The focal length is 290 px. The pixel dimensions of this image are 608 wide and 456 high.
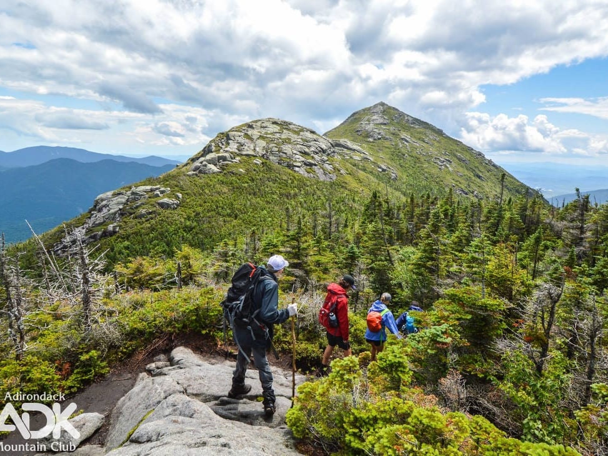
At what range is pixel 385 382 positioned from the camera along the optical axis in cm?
530

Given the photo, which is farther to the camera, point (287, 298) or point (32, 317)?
point (32, 317)

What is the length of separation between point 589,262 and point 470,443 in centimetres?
4174

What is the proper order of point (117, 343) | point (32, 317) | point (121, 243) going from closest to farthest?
point (117, 343) < point (32, 317) < point (121, 243)

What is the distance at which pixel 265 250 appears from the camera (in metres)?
24.5

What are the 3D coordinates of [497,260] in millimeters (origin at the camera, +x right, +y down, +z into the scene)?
(6080, 1046, 9096)

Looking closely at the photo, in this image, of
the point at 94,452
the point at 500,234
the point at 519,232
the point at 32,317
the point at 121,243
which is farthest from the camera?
the point at 121,243

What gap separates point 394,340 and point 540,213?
54969 mm

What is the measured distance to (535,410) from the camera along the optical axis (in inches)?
218

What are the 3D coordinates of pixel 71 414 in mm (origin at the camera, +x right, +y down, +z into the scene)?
(-5188, 4176, 6522)

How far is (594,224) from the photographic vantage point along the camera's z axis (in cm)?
3418

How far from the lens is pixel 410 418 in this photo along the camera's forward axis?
3.69 m

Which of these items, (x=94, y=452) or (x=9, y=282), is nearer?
(x=94, y=452)

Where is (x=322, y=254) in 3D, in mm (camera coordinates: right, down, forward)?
(1565, 2326, 24987)

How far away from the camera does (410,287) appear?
22.2 m

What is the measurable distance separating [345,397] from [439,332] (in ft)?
10.0

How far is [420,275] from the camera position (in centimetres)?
2067

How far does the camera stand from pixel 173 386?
6194 mm

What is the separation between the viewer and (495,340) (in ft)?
23.5

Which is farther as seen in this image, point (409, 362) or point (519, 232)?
point (519, 232)

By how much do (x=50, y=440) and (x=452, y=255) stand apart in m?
22.3

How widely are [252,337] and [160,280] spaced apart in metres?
20.2

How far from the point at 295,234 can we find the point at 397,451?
1953 centimetres
